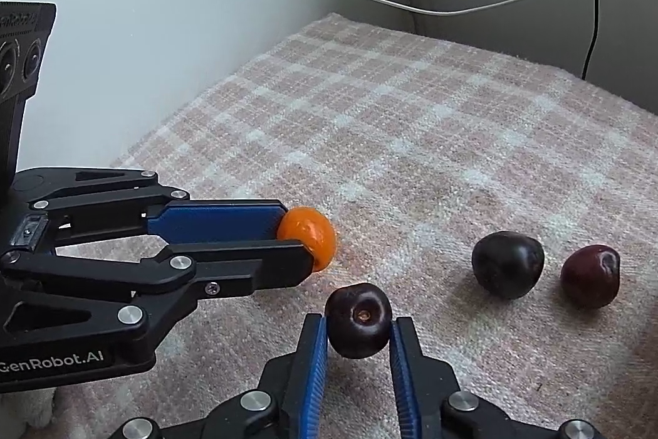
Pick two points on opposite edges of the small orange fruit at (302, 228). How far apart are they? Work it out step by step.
Actual span: about 2.6 cm
Edge pixels: (286, 213), (333, 257)
Span in the image = sqrt((333 - 286)^2 + (257 - 213)^2) = 64 px
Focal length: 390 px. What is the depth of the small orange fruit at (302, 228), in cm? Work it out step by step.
Distance from the camera = focal length * actual span / span in the image = 390 * 2.6 / 64 = 15.8 cm
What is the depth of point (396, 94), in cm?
24.0
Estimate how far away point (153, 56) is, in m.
0.277
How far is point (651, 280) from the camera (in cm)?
12.4
